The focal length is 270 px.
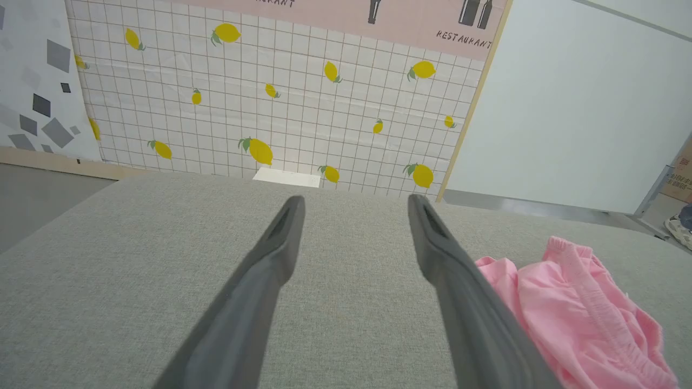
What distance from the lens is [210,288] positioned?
23.5 cm

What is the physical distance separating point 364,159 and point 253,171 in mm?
397

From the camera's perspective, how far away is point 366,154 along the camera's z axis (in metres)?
0.926

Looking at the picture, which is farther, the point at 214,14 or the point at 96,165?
the point at 96,165

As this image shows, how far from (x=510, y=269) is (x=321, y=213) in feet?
0.761

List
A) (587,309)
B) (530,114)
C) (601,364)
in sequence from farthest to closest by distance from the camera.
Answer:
(530,114) → (587,309) → (601,364)

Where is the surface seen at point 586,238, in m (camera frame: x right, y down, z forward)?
(0.405, 0.092, 0.425)

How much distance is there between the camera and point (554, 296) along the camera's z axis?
209 millimetres

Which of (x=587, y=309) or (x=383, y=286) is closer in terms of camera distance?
(x=587, y=309)

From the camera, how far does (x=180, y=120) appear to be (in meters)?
0.854

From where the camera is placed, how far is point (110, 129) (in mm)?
861

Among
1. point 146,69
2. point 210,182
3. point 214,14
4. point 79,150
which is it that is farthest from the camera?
point 79,150

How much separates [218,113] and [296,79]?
0.918 ft

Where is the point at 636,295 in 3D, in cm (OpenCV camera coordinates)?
(36.8, 14.2, 30.9)

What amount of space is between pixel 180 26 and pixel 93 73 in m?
0.329

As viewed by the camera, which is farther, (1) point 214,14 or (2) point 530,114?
(2) point 530,114

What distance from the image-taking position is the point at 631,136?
1.096 metres

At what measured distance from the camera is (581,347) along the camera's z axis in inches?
7.38

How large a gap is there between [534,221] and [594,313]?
0.304 m

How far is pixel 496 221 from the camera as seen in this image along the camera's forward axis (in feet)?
1.413

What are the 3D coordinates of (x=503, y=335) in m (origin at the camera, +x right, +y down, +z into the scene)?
(0.035, 0.033, 0.056)

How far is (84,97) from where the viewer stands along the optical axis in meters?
0.807

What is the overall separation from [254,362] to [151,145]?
106.2 centimetres
